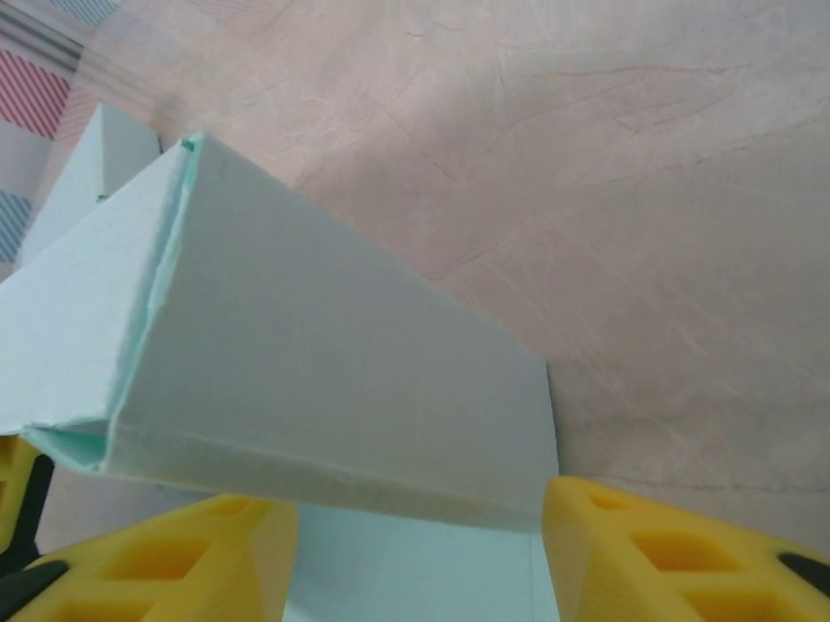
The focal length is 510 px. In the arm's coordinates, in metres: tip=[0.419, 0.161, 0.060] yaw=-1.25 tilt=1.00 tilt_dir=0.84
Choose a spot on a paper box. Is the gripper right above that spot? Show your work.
Paper box: pixel (326, 376)
Where the gripper would land: (417, 504)
Offset right in the image ≈ 0.007 m, ignoring height (the point only appears left of the landing spot because of the viewpoint)
Offset up in the image ≈ 0.017 m
Image right, in the arm's axes = (cos(yaw), sin(yaw)) = (cos(-1.25), sin(-1.25)) = (0.315, -0.949)
Image up, in the arm's axes = (-sin(yaw), cos(yaw)) = (0.949, 0.315)
Move = offset right · image right + offset up · image up = 0.007 · (0.315, -0.949) + 0.017 · (0.949, 0.315) = (0.018, -0.001) m
New position = tip + move = (0.419, 0.161) + (0.018, -0.001) = (0.437, 0.160) m
Length of the move = √(0.018² + (-0.001)²) = 0.018 m
Lined up (within 0.02 m)? 0.018 < 0.02, so yes
